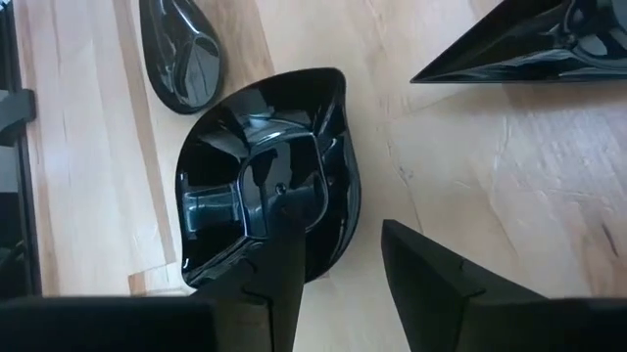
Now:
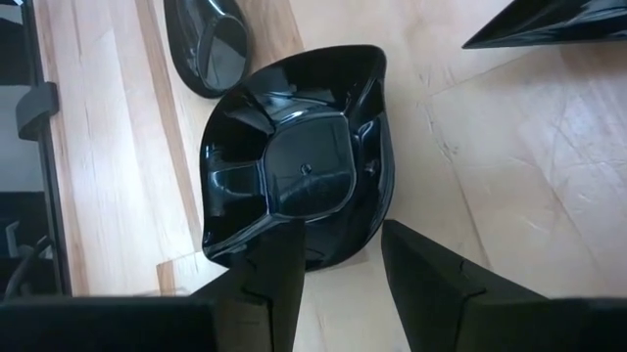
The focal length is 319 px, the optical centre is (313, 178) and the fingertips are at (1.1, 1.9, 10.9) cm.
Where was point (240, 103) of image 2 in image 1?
[214, 127]
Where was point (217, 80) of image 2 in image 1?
[192, 97]
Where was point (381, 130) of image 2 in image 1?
[344, 148]
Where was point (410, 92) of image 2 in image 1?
[371, 117]
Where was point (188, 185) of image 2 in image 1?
[162, 198]
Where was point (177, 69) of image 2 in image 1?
[153, 85]
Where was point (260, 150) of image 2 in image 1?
[234, 173]
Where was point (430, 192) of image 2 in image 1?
[388, 213]
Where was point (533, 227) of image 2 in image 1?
[479, 247]
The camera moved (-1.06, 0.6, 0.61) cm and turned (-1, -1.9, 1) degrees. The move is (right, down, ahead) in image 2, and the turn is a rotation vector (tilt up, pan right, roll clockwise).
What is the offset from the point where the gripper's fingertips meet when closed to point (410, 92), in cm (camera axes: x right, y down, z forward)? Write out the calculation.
Match in image 1: (371, 117)
Lens distortion: small
With the camera's turn undone = (371, 117) rotated by (1, 1.9, -1) degrees = (381, 110)
Parallax in x = 381 − 410 = -29 px
Pixels from centre = 381 − 313 = 68 px
Depth = (focal length × move right − pixels from centre × move ahead) ÷ parallax = (319 × (-1.06) − 68 × 0.61) ÷ (-29) = (-338.14 − 41.48) ÷ (-29) = -379.62 ÷ (-29) = 13.1 cm
Right of the camera = (x − centre x) × depth ÷ focal length = (410 − 313) × 13.1 ÷ 319 = 4.0 cm
Down from the camera = (y − centre y) × depth ÷ focal length = (92 − 178) × 13.1 ÷ 319 = -3.5 cm
From the fingertips = (right, down, depth) − fingertips = (4.0, -3.5, 13.1) − (1.1, 1.9, 10.9) = (2.9, -5.4, 2.2) cm
Between the fingers? no
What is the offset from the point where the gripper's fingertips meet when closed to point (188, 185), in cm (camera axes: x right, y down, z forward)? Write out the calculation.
Match in image 1: (162, 198)
Lens distortion: small
With the camera's turn undone = (162, 198) rotated by (1, 1.9, -1) degrees = (175, 195)
Parallax in x = 175 − 188 = -13 px
Pixels from centre = 175 − 313 = -138 px
Depth = (focal length × move right − pixels from centre × move ahead) ÷ parallax = (319 × (-1.06) − (-138) × 0.61) ÷ (-13) = (-338.14 − (-84.18)) ÷ (-13) = -253.96 ÷ (-13) = 19.5 cm
Right of the camera = (x − centre x) × depth ÷ focal length = (188 − 313) × 19.5 ÷ 319 = -7.6 cm
Down from the camera = (y − centre y) × depth ÷ focal length = (185 − 178) × 19.5 ÷ 319 = 0.4 cm
From the fingertips = (right, down, depth) − fingertips = (-7.6, 0.4, 19.5) − (1.1, 1.9, 10.9) = (-8.7, -1.5, 8.6) cm
Between the fingers? no
